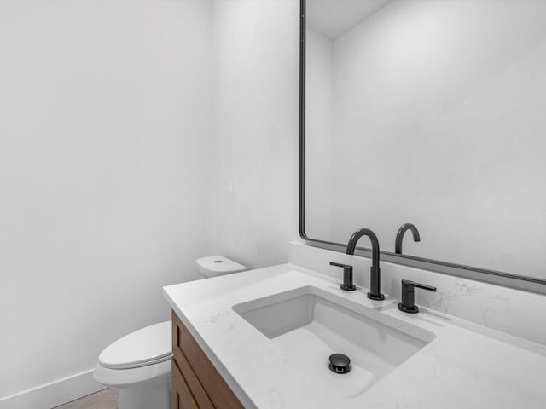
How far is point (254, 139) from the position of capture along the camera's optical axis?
145 cm

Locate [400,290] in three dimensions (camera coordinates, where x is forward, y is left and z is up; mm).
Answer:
(738, -370, -249)

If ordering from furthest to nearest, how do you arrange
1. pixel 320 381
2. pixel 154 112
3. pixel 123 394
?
pixel 154 112, pixel 123 394, pixel 320 381

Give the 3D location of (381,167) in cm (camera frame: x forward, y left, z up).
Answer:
(84, -36, 12)

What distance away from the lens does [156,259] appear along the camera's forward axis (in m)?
1.70

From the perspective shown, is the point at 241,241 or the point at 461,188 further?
the point at 241,241

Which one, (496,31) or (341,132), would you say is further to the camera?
(341,132)

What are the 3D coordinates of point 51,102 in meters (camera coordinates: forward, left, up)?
(1.38, 1.20, 0.55)

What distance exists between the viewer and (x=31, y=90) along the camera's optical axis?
4.38ft

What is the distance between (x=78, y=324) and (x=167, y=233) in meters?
0.69

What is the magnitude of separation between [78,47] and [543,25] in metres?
1.98

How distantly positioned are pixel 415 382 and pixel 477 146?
21.6 inches

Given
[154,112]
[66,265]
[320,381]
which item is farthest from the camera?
[154,112]

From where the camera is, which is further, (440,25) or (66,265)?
(66,265)

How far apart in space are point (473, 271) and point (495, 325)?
0.12 metres

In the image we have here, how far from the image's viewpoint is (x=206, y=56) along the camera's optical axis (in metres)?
1.92

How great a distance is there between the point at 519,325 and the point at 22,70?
86.2 inches

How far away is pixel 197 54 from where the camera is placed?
1.88m

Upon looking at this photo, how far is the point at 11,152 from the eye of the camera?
129 centimetres

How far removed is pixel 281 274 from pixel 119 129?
136cm

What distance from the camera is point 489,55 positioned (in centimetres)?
61

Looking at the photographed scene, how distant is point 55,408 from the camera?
4.51ft

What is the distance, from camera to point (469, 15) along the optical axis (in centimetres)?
65
